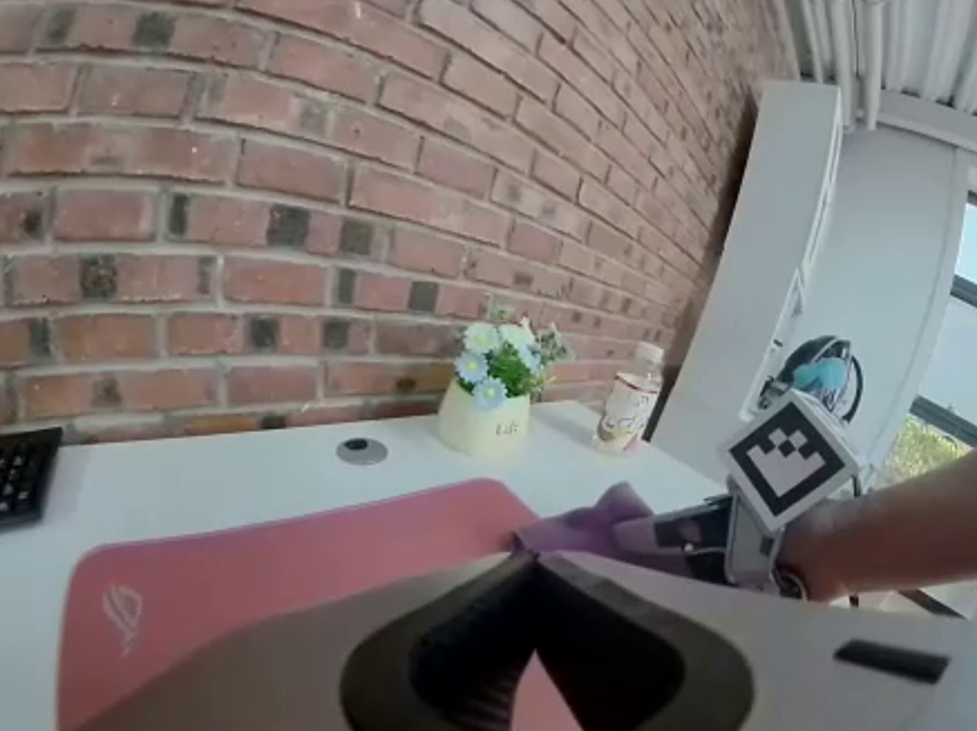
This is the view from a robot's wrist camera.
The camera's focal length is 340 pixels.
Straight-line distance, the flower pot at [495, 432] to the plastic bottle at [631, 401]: 211 mm.
